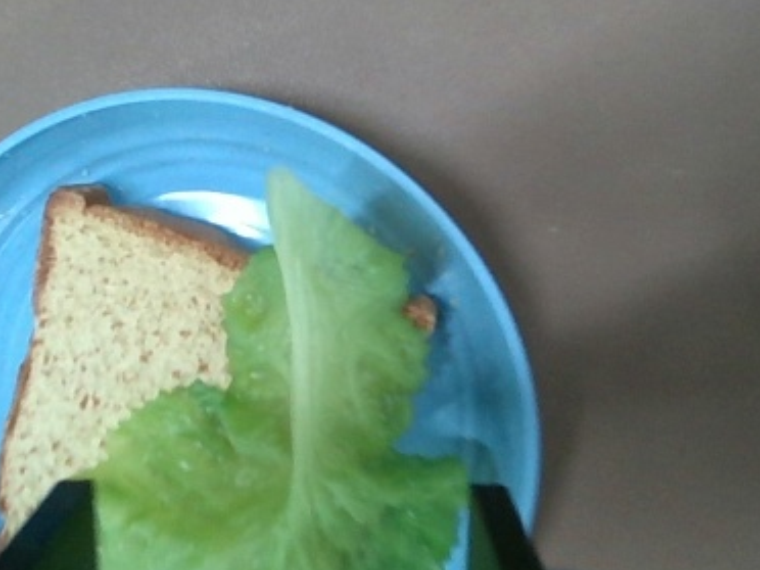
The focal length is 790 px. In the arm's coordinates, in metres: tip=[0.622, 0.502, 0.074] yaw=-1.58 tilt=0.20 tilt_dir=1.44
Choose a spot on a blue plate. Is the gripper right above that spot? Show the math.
Blue plate: at (193, 152)
Where the gripper would land: (325, 450)
Error right in the picture ≈ -0.042 m
Error up in the picture ≈ 0.076 m
Picture right, in the arm's axes = (cos(yaw), sin(yaw)) = (cos(-1.58), sin(-1.58)) = (-0.009, -1.000)
Picture up, in the arm's axes = (-sin(yaw), cos(yaw)) = (1.000, -0.009)
Move = error right × picture right + error up × picture up = -0.042 × (-0.009, -1.000) + 0.076 × (1.000, -0.009) = (0.076, 0.041) m
New position = tip + move = (0.622, 0.502) + (0.076, 0.041) = (0.698, 0.543) m
Distance to move = √(0.076² + 0.041²) = 0.086 m
Lined up (within 0.02 m)? 0.086 ≥ 0.02, so no
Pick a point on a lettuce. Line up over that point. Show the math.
Lettuce: at (274, 542)
Where the gripper would land: (325, 450)
Error right in the picture ≈ -0.014 m
Error up in the picture ≈ -0.027 m
Picture right, in the arm's axes = (cos(yaw), sin(yaw)) = (cos(-1.58), sin(-1.58)) = (-0.009, -1.000)
Picture up, in the arm's axes = (-sin(yaw), cos(yaw)) = (1.000, -0.009)
Move = error right × picture right + error up × picture up = -0.014 × (-0.009, -1.000) + (-0.027) × (1.000, -0.009) = (-0.027, 0.014) m
New position = tip + move = (0.622, 0.502) + (-0.027, 0.014) = (0.595, 0.516) m
Distance to move = √((-0.027)² + 0.014²) = 0.030 m
Lined up already (within 0.02 m)? 0.030 ≥ 0.02, so no
